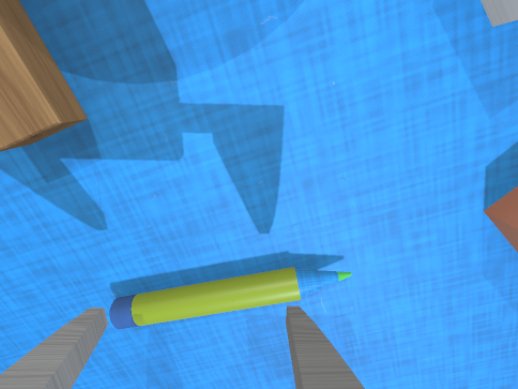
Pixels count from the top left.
Query: Horizontal and vertical move so the jaws point at the block at x=1, y=54? Give it in metres. Leave out the unit. Use signs: + is right and down.
Result: -0.07, -0.10
Query: Distance the end effector must still advance to draw level with the block at x=1, y=54? Give it in metres. Leave out the unit.
Result: 0.02
Query: Determine how far the end effector tips are from the marker. Give it in metres. Leave out the unit.
Result: 0.03
Query: For the fingers to point straight at the surface at x=285, y=80, how much horizontal and vertical travel is needed? Give it in metres. Leave out the unit. Use signs: + is right and down.
Result: +0.04, -0.10
Query: Is the surface at x=285, y=80 still farther away than 0.06 m along the line the tool tip is pointing?
Result: no
Query: Tell me whether the surface at x=151, y=156 is above or below the gripper axis in the wrist view, and how far. Give it in metres. Leave out the unit. Positive means down.
Result: -0.06
